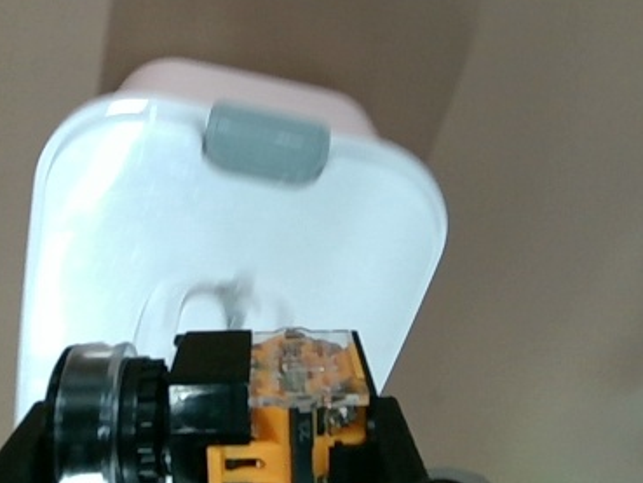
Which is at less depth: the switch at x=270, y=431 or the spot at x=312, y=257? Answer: the switch at x=270, y=431
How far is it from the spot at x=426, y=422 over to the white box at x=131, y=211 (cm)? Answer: 46.8cm
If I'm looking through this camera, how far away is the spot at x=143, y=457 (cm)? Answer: 13.7cm
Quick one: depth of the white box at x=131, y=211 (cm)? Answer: 37.3cm
